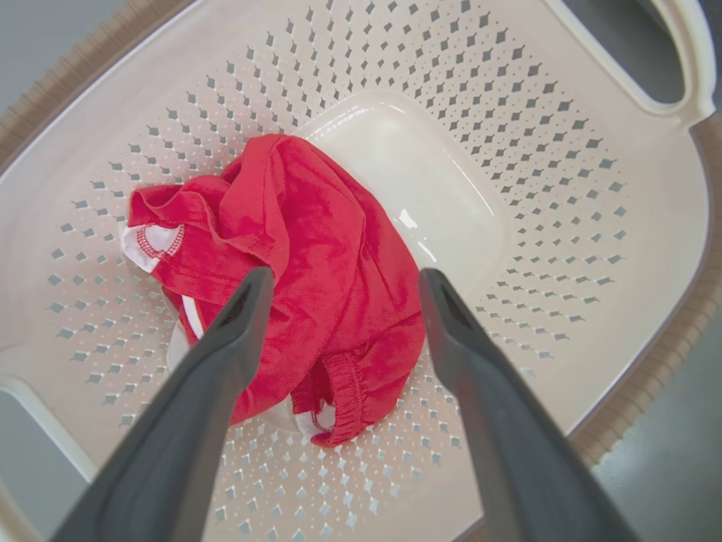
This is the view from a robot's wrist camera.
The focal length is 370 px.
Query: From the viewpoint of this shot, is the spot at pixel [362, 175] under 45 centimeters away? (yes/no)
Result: Yes.
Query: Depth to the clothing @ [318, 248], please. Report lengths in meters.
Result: The clothing @ [318, 248] sits about 0.211 meters away.
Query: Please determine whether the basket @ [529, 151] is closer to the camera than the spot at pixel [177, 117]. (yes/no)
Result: No.
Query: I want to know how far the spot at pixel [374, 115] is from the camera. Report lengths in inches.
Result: Roughly 11.0 inches from the viewpoint.
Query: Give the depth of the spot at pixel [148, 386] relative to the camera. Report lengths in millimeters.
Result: The camera is 186 millimeters from the spot at pixel [148, 386].
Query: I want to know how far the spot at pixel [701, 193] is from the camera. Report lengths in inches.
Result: Its depth is about 6.1 inches.
